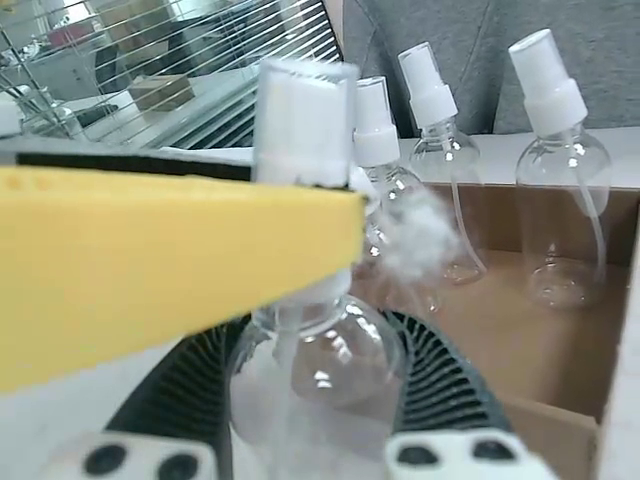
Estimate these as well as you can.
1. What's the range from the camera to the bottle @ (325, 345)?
9.8 cm.
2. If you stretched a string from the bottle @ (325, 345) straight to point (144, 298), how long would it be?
5.4 cm.
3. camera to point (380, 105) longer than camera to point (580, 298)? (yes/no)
No.
